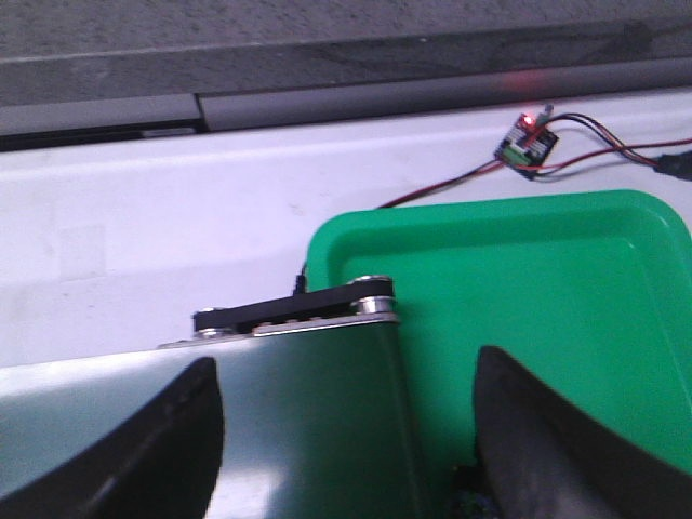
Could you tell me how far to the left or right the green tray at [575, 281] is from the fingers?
Right: 15.7cm

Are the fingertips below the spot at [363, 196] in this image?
Yes

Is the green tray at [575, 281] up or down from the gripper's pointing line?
Down

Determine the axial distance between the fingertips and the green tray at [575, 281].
24.3cm

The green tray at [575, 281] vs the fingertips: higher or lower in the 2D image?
Higher

